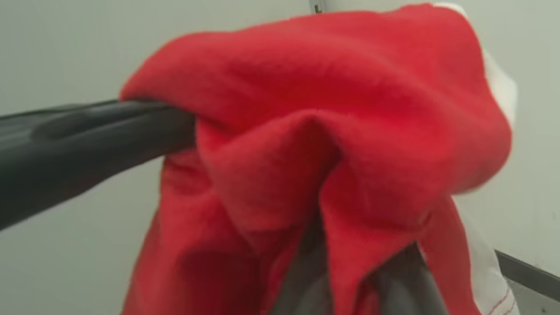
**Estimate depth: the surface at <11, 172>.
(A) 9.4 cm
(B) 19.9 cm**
A

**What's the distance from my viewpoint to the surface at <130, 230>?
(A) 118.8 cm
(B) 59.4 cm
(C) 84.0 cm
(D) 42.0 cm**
C

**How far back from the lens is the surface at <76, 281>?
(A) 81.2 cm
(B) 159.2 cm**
A

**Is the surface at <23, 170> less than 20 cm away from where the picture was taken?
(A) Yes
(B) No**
A

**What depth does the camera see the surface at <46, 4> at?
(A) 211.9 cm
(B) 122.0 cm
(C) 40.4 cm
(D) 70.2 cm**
D

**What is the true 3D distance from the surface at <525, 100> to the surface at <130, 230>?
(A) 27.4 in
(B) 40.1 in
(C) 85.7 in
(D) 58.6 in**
A

